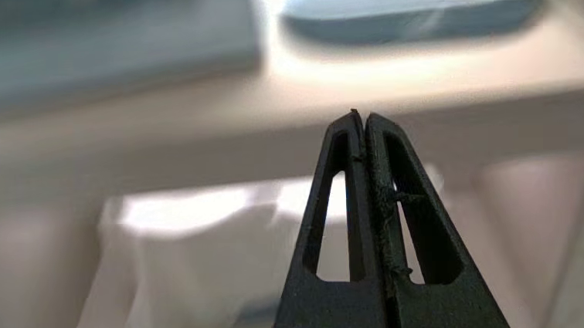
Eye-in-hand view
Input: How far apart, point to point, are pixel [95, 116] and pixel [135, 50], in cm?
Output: Roughly 9 cm
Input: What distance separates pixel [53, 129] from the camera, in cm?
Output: Roughly 55 cm
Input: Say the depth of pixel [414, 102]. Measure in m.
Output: Roughly 0.52 m
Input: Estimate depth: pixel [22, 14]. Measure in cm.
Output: Roughly 53 cm
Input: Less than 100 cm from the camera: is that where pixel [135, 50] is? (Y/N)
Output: Y
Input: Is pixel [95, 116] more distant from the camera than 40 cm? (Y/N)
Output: Y
